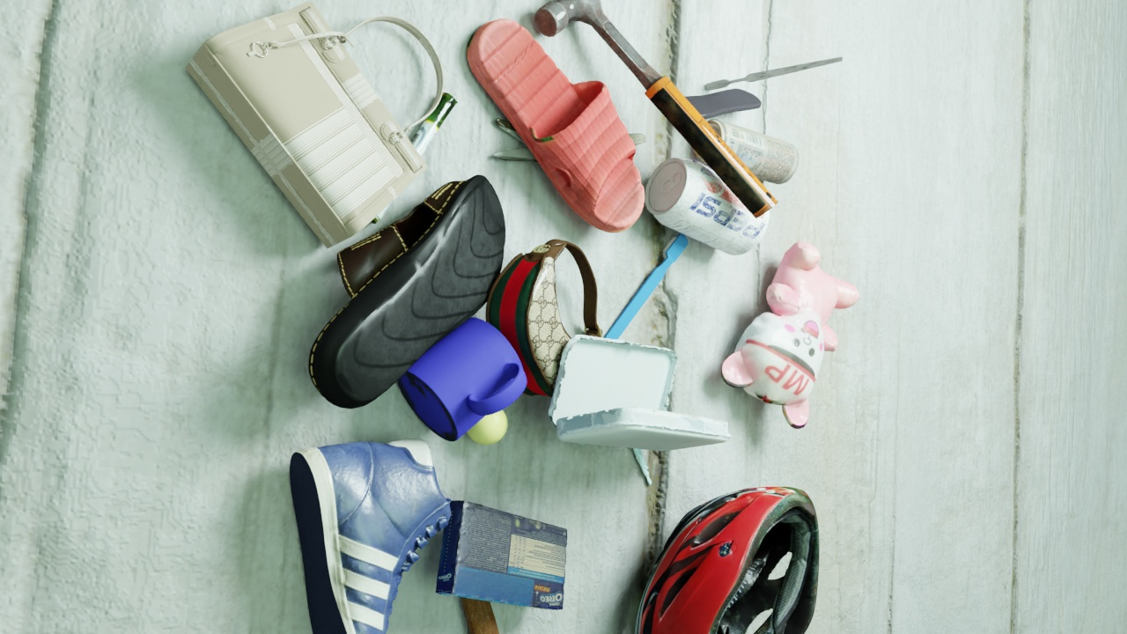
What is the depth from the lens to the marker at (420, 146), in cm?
74.0
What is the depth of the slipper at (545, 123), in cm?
80.7
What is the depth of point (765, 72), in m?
0.90
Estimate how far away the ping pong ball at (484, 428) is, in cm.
77.0
